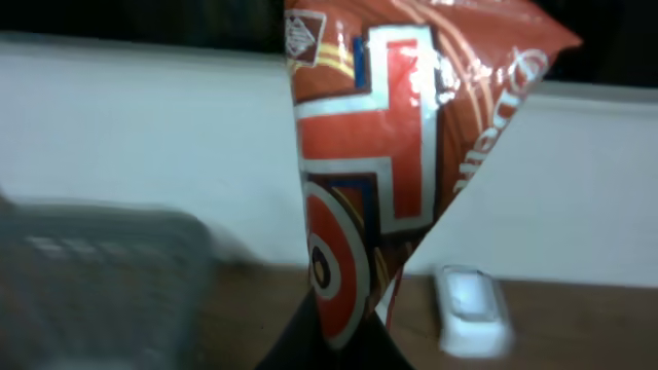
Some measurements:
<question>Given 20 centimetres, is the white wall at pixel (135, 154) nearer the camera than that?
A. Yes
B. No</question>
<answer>B</answer>
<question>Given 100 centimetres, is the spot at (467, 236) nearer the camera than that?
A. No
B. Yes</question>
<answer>B</answer>
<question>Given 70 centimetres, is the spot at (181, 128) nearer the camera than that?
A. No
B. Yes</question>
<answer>B</answer>
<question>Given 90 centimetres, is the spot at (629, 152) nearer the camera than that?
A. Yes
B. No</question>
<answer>A</answer>
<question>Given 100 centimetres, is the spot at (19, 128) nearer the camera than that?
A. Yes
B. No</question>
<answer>A</answer>
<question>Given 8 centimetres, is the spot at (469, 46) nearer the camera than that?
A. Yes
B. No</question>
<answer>A</answer>
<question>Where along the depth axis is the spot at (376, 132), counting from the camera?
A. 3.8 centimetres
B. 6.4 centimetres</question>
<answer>B</answer>
